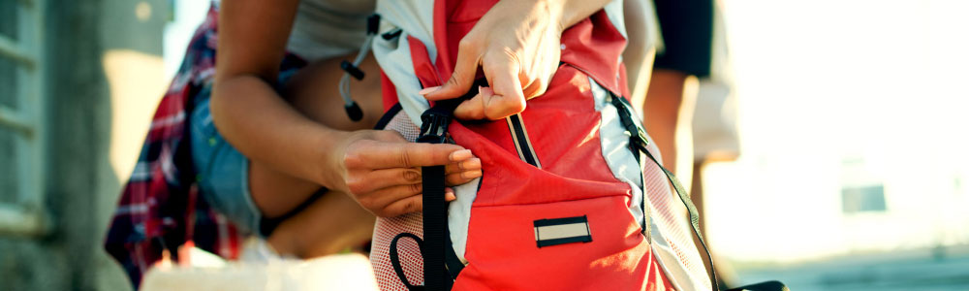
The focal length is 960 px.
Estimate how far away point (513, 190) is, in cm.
73.4
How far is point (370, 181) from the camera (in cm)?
78.9
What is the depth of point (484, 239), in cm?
72.3
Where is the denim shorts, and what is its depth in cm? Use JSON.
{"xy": [222, 170], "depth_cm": 105.1}
